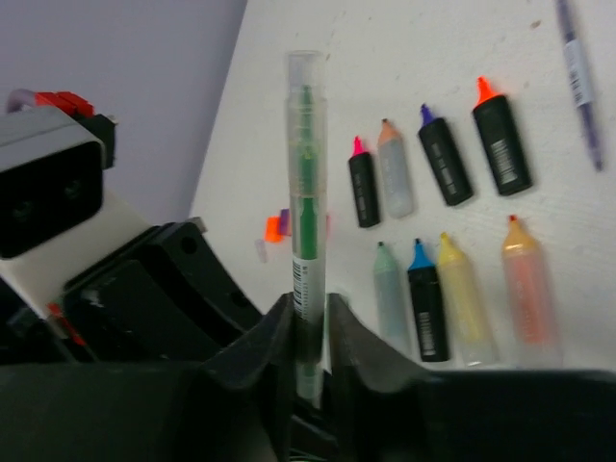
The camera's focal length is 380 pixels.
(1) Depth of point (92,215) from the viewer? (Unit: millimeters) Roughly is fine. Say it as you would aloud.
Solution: one hundred fifty-five millimetres
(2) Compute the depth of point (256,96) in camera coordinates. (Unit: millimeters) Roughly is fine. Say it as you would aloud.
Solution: six hundred eight millimetres
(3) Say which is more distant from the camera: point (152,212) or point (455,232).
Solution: point (152,212)
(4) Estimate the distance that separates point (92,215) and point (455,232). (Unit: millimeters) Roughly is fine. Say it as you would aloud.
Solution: two hundred fifty-two millimetres
